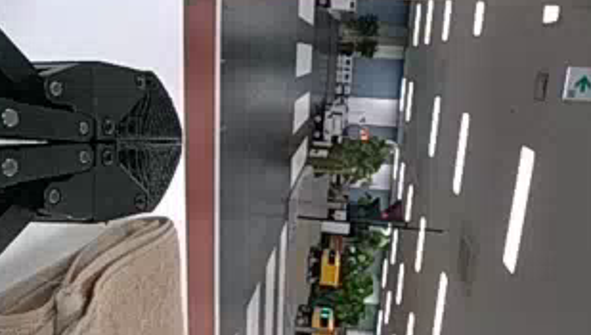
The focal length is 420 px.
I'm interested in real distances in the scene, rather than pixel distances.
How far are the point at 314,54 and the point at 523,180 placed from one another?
5835mm

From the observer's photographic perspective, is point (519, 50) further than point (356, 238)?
No

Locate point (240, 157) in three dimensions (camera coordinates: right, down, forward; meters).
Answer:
(-0.533, -0.098, 4.079)

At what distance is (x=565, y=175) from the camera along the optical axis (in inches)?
125.77

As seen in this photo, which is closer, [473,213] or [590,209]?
[590,209]

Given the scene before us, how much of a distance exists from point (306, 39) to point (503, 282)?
17.277ft

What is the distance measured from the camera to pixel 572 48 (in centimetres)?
314.6

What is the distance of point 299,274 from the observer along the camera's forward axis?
8.910m

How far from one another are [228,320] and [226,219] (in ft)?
3.420

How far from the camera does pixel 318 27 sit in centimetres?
917.1

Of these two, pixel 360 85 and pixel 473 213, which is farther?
pixel 360 85

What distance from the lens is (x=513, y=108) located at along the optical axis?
4385 mm

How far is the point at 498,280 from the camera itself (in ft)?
14.882

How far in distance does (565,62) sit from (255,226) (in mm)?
3509

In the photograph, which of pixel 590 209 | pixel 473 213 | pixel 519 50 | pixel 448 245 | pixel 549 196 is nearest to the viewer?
pixel 590 209

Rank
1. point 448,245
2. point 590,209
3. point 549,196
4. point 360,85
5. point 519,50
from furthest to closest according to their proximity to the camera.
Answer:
point 360,85 > point 448,245 > point 519,50 > point 549,196 > point 590,209

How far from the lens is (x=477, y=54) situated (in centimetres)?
592.8

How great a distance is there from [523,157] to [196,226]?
3103mm

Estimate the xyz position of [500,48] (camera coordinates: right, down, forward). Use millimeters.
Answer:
(2553, -1477, 4924)

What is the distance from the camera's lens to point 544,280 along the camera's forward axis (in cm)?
345.9

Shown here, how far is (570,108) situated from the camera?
124.06 inches

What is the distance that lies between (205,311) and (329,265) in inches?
262.56

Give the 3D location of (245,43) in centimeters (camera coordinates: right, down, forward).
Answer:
(-46.4, -117.2, 386.5)
